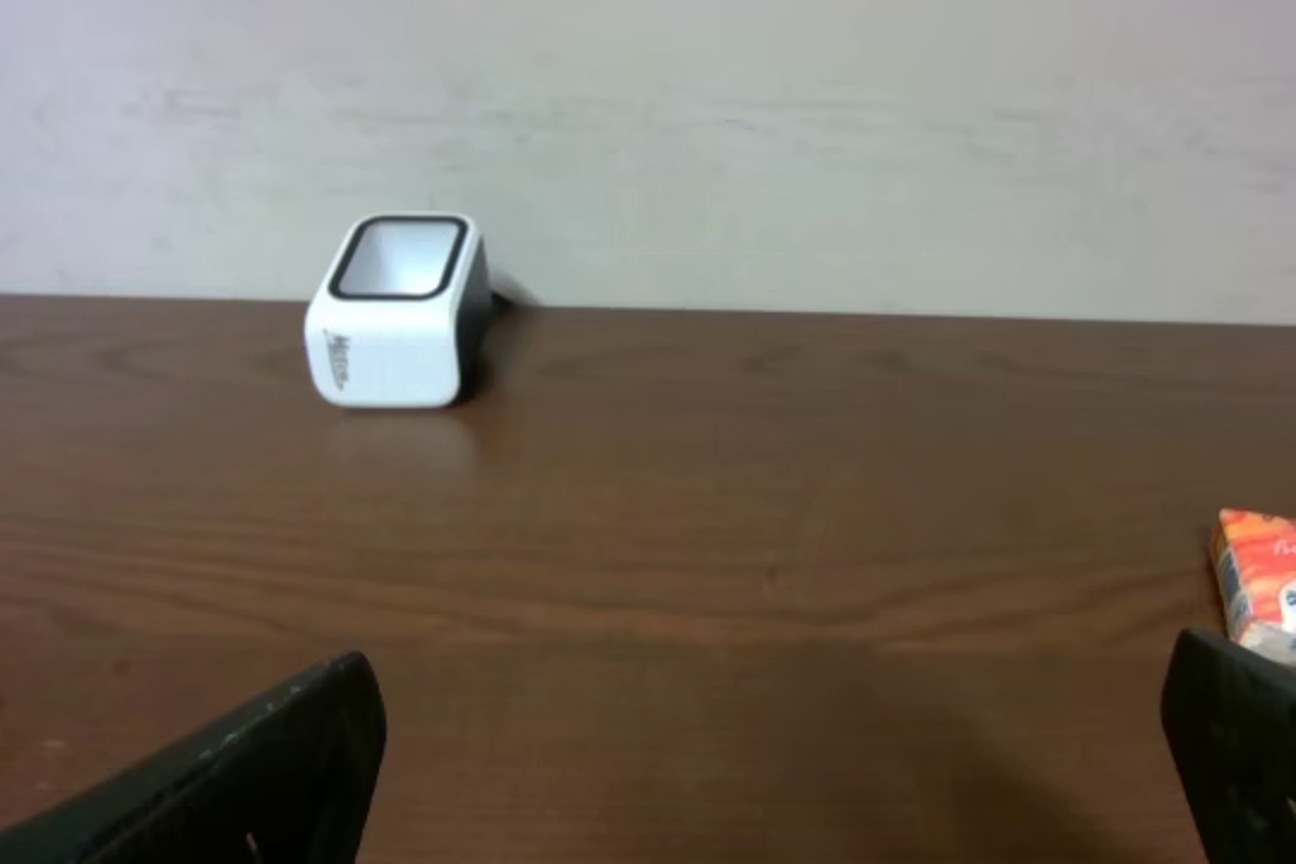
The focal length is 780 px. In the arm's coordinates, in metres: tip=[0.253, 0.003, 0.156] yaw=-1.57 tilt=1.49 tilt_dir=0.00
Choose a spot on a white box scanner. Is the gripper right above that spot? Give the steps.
White box scanner: pixel (397, 315)
Where the gripper would land: below the picture
Offset right in the picture ≈ -0.208 m
Offset up in the picture ≈ 0.350 m
Picture right, in the arm's axes = (cos(yaw), sin(yaw)) = (cos(-1.57), sin(-1.57)) = (0.001, -1.000)
Picture up, in the arm's axes = (-sin(yaw), cos(yaw)) = (1.000, 0.001)
Move = offset right × picture right + offset up × picture up = -0.208 × (0.001, -1.000) + 0.350 × (1.000, 0.001) = (0.350, 0.208) m
New position = tip + move = (0.253, 0.003) + (0.350, 0.208) = (0.603, 0.211) m
Distance to move = √(0.350² + 0.208²) = 0.407 m
Lined up (within 0.02 m)? 0.407 ≥ 0.02, so no
